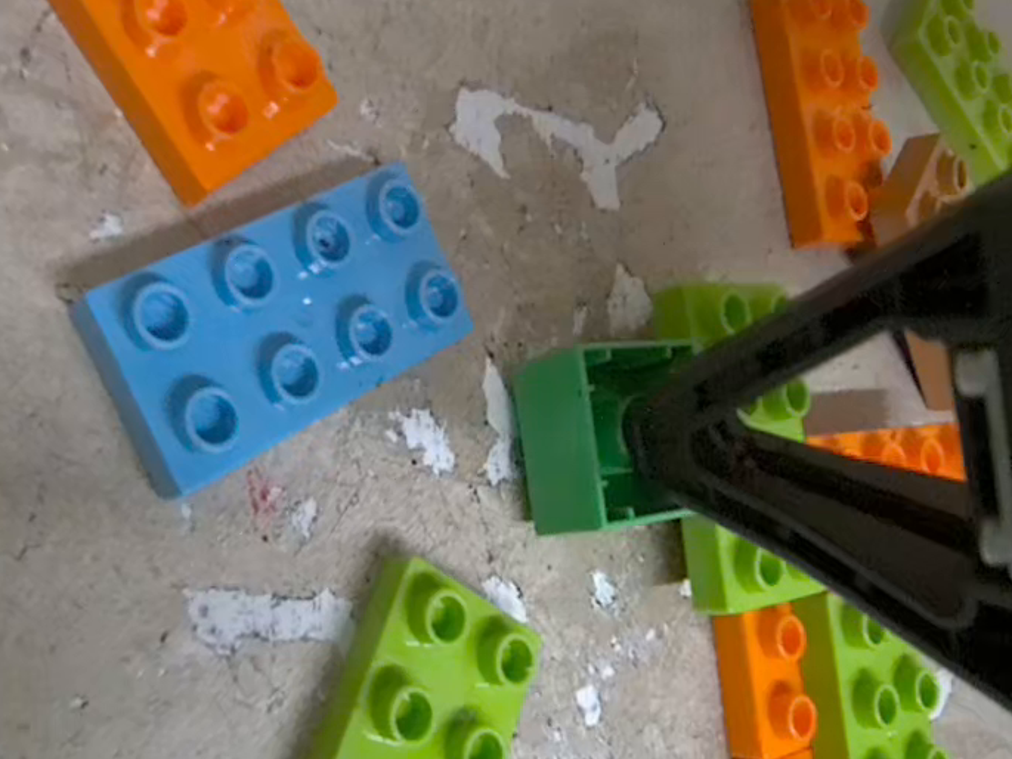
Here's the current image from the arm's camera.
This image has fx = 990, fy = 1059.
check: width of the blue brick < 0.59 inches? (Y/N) N
